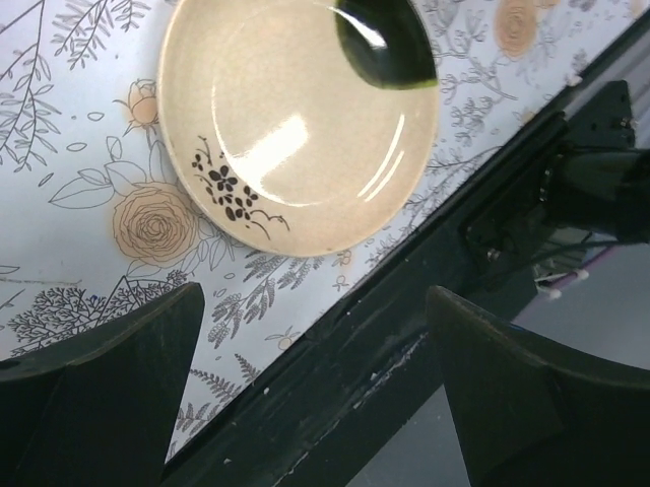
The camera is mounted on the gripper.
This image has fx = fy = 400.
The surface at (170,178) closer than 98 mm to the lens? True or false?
false
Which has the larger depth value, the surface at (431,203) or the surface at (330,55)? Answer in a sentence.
The surface at (431,203) is the more distant one.
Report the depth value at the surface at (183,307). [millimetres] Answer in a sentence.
It's roughly 128 mm from the lens.
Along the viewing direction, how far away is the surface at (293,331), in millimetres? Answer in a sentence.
That's 243 mm.
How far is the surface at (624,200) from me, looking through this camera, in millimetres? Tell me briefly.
249 mm or so.
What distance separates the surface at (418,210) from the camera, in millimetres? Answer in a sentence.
The surface at (418,210) sits about 264 mm away.
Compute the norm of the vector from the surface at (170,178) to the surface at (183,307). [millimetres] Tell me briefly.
Just about 85 mm.
